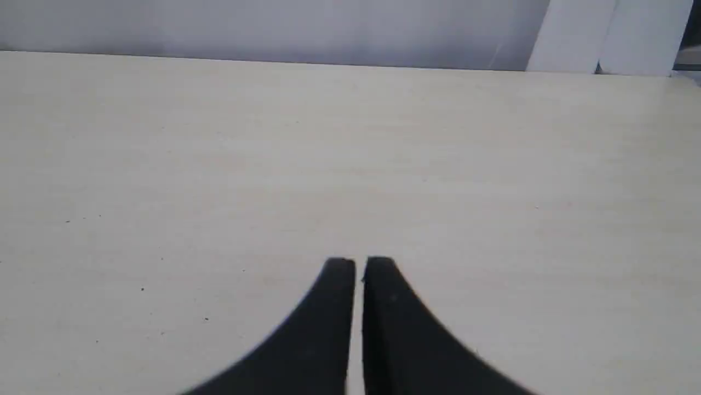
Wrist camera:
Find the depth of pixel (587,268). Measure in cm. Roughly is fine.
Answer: Approximately 37 cm.
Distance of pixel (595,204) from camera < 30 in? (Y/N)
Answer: Y
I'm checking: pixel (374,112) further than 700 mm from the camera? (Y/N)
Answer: N
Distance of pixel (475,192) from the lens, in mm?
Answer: The depth is 441 mm.
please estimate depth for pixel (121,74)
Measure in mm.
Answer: Approximately 598 mm.
